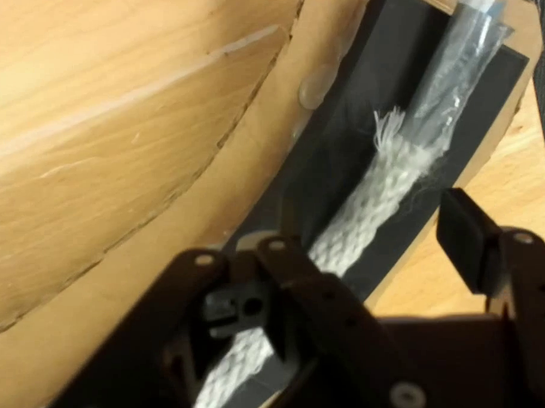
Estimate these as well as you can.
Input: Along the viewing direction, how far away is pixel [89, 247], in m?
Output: 0.250 metres
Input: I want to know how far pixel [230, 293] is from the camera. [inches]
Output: 4.5 inches
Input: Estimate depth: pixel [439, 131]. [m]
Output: 0.159 metres
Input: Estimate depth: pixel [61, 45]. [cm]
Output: 20.8 centimetres
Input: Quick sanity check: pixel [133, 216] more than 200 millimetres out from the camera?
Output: Yes
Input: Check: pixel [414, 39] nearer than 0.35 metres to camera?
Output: Yes
